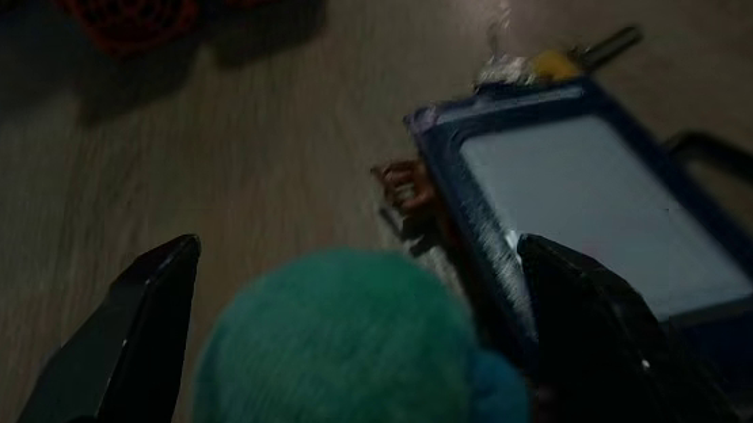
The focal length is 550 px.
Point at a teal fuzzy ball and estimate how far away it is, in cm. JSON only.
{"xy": [349, 391], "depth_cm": 9.8}
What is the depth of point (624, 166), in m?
0.155
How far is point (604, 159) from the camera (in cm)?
15.8
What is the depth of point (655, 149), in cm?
15.7
